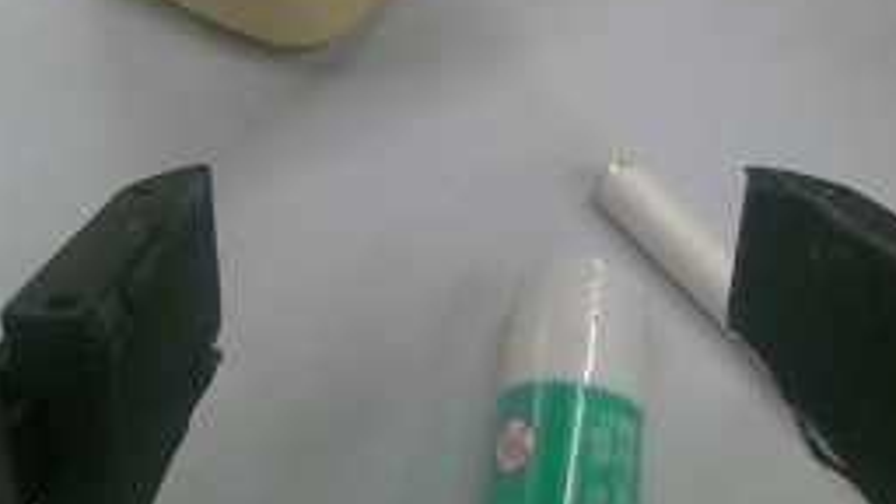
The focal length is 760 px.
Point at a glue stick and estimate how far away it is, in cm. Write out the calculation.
Position in the image: (565, 456)
Opposite edges: (493, 439), (640, 444)
Apparent size = sqrt((640 - 493)**2 + (444 - 439)**2) = 147 px
True size ~ 2.4 cm
Distance = focal length * true size / apparent size = 760 * 2.4 / 147 = 12.4 cm
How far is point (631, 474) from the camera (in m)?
0.12
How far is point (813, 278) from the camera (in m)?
0.08
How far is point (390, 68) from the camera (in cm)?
19.3
